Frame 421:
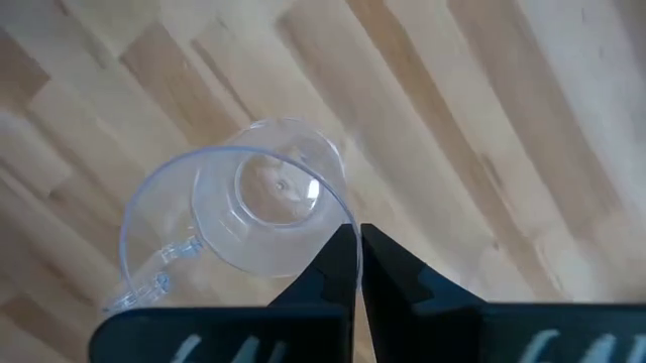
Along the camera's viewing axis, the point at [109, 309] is 11.4 inches out.
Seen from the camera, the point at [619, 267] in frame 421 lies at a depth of 9.8 inches.
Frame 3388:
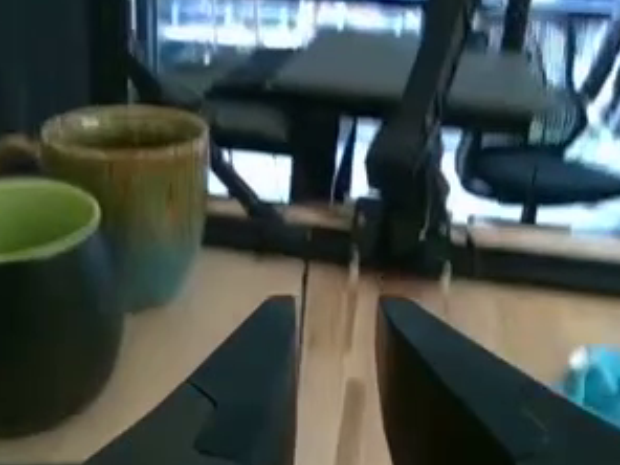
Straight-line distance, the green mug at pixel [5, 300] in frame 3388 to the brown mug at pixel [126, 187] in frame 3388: 4.6 inches.
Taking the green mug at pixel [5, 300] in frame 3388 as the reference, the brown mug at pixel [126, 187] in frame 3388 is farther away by 4.0 inches.
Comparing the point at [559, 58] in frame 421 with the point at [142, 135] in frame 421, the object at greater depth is the point at [142, 135] in frame 421.
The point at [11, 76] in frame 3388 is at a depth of 120.5 inches.
